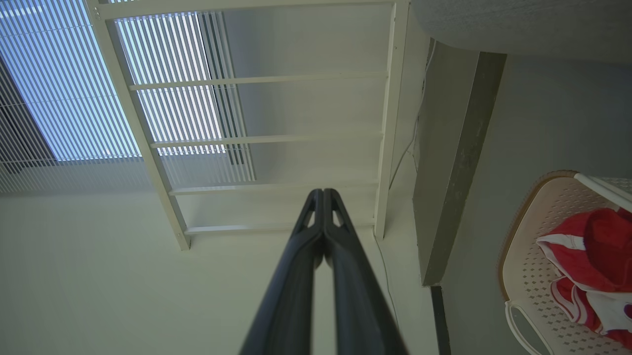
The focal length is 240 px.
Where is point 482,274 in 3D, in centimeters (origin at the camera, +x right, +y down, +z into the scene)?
(51.0, 30.4, 73.0)

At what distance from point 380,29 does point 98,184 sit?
148.9cm

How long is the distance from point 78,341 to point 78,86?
1.079 metres

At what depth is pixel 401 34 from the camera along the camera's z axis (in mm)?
696

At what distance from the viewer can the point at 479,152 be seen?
2.350 ft

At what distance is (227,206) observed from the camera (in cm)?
110.2

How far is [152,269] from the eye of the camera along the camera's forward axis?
1045 millimetres

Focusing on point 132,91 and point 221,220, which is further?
point 221,220

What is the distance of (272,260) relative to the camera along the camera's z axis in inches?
41.03

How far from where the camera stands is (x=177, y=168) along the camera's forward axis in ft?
3.447

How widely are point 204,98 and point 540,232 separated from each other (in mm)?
988

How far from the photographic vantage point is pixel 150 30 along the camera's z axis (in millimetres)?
753

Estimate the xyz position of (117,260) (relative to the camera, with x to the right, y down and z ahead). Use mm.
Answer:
(-904, 384, 1063)

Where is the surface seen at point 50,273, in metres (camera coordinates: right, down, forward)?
(-1.237, 0.456, 1.043)

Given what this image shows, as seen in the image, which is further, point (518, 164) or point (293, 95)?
point (293, 95)

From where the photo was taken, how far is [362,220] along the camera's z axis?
1038 millimetres

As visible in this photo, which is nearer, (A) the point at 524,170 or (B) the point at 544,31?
(B) the point at 544,31

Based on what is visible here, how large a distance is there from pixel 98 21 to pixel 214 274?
3.185ft

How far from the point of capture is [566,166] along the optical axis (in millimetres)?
453

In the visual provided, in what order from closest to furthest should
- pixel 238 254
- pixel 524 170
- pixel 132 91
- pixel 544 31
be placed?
pixel 544 31 < pixel 524 170 < pixel 132 91 < pixel 238 254

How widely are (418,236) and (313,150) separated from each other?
1.960 feet

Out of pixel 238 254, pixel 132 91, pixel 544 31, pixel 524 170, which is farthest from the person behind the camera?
pixel 238 254

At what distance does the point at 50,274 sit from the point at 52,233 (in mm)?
199
